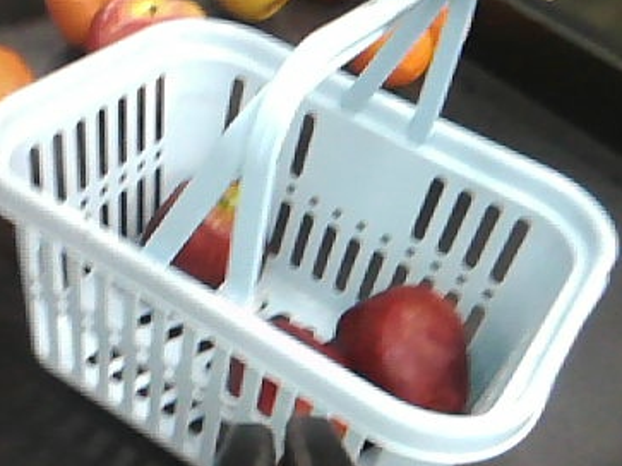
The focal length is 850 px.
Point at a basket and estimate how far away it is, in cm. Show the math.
Pixel: (370, 194)
Opposite edges: (67, 382), (514, 152)
Apparent size = √((514 − 67)² + (382 − 152)²) = 503 px
Real size ≈ 25.6 cm
Depth = focal length × real size / apparent size = 850 × 25.6 / 503 = 43.3 cm
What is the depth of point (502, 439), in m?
0.30
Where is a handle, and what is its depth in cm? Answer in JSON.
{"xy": [244, 155], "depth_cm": 28.4}
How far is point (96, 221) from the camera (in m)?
0.48
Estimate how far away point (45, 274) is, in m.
0.39
